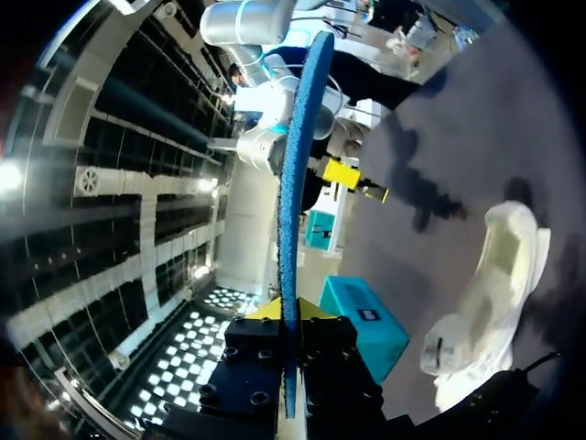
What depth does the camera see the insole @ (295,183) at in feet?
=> About 0.2 ft.
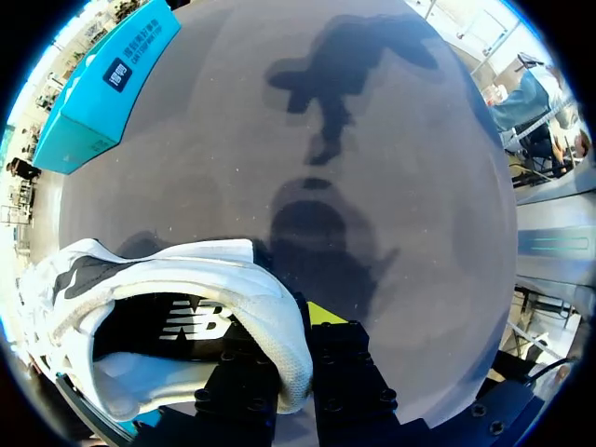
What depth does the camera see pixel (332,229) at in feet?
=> About 0.6 ft.
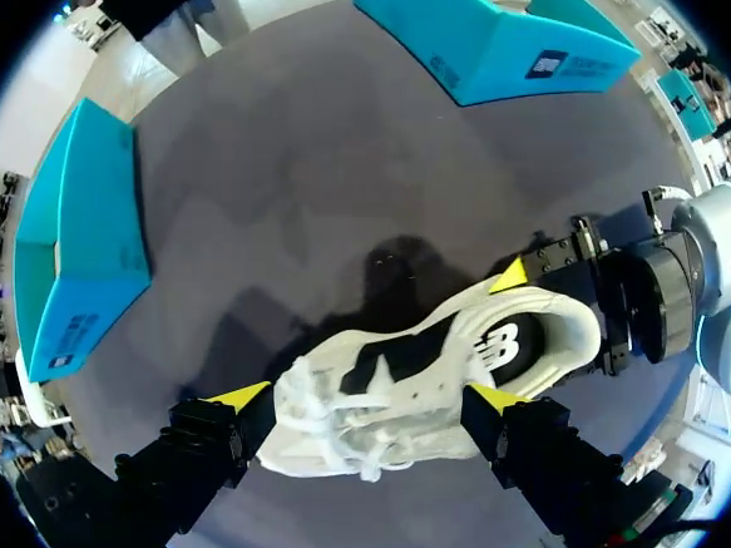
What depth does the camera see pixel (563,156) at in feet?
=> About 0.8 ft.
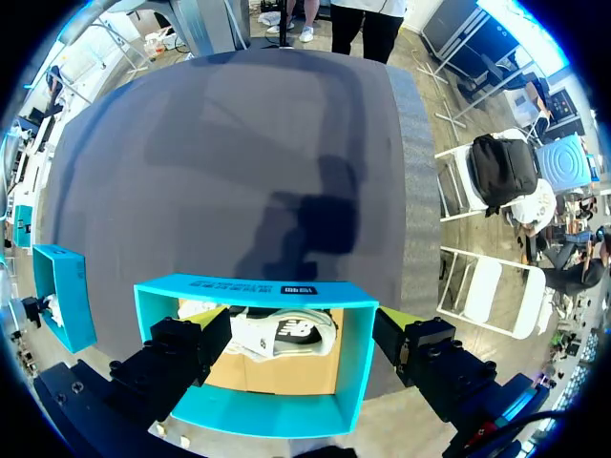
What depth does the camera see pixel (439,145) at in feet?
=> About 4.2 ft.
